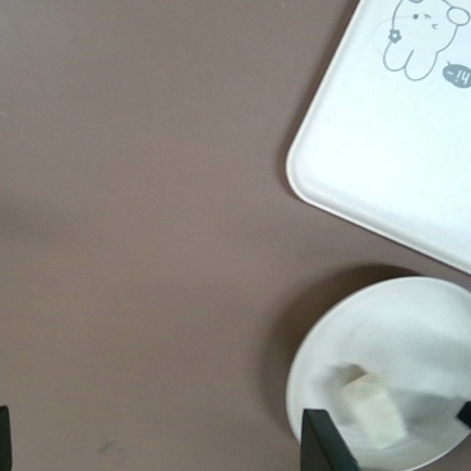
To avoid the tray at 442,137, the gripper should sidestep left.
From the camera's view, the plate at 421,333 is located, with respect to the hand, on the right.
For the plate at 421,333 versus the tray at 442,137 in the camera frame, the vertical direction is down.
